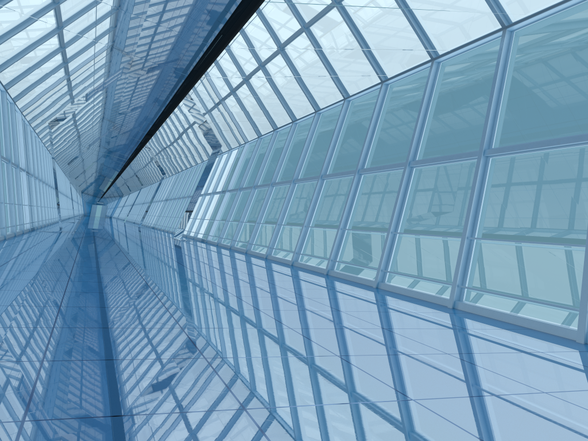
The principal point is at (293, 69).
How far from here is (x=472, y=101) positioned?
48.0 m

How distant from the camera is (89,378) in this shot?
2732 mm

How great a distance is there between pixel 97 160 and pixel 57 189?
865 centimetres

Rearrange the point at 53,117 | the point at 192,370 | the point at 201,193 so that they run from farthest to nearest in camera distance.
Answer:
the point at 201,193
the point at 53,117
the point at 192,370

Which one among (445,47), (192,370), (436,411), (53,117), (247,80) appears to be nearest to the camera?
(436,411)

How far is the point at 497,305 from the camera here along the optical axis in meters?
42.4

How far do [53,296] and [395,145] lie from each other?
3777 centimetres

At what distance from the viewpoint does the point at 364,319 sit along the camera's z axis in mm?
5276

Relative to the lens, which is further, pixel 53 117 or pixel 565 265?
pixel 565 265

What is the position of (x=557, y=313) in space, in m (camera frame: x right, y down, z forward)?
(24.02, 22.33, 44.35)

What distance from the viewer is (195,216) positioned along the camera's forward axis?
21.5 m

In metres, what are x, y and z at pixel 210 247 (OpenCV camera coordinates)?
(-2.99, 6.37, 17.38)

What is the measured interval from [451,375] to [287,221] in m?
29.3

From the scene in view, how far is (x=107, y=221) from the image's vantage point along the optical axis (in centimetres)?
5040

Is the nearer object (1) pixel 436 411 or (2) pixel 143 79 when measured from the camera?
(1) pixel 436 411

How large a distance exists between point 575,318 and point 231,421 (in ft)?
178

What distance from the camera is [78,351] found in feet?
10.7

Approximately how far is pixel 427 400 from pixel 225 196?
19688 mm

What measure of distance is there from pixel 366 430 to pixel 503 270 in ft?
157

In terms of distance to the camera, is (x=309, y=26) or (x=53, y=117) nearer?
(x=309, y=26)

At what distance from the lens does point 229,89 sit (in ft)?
36.1

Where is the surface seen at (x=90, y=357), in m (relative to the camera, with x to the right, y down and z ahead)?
(-1.31, 1.86, 3.13)

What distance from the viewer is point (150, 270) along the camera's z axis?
8.38 metres
